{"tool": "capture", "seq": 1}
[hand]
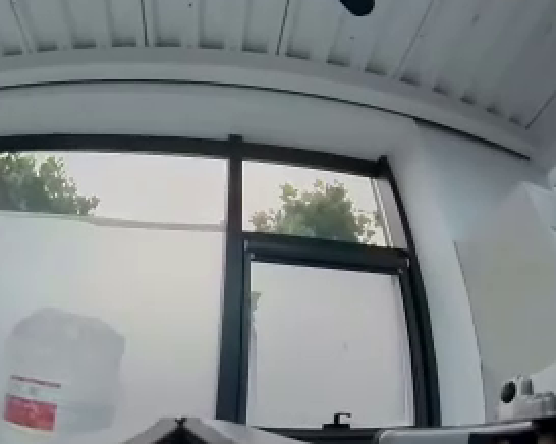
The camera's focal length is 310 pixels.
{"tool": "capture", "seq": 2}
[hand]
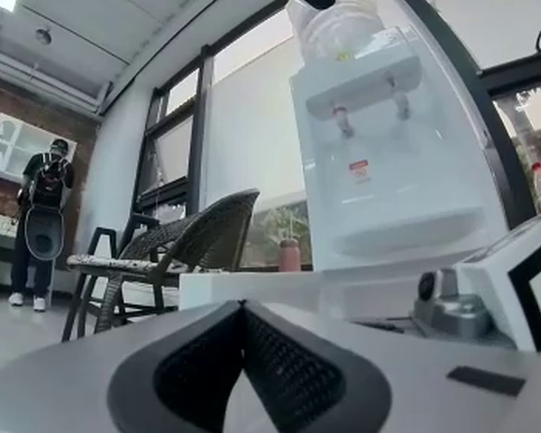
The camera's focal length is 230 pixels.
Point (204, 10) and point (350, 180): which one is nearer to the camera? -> Point (350, 180)
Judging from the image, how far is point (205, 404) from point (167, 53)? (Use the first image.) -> 169 cm
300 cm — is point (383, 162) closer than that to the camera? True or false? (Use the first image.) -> True
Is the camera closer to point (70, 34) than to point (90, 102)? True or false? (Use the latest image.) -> True
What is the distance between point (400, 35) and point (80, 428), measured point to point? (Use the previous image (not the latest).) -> 215 cm
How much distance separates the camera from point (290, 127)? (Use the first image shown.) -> 177 cm
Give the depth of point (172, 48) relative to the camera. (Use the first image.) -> 153 cm
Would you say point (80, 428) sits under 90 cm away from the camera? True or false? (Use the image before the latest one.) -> True
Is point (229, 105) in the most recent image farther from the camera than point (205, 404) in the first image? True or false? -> True
